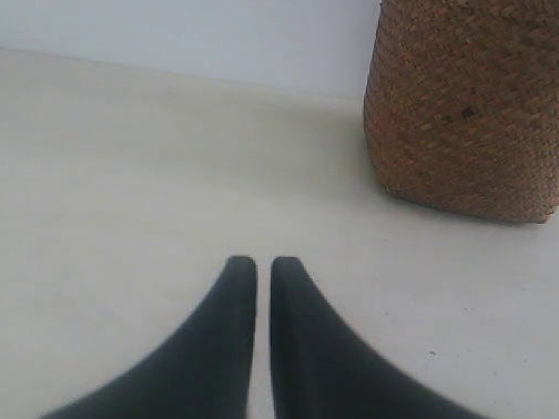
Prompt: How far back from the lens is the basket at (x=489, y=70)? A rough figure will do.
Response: ~0.42 m.

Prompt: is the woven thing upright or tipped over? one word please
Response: upright

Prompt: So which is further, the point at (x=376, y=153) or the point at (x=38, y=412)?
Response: The point at (x=376, y=153).

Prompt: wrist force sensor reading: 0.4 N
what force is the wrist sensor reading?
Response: the wrist force sensor reads 0.4 N.

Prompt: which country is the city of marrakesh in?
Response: morocco

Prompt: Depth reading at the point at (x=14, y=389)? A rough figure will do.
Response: ~0.30 m.

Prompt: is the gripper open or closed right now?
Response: the gripper looks closed, or very nearly so.

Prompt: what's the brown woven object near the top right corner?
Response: it looks like a woven basket.

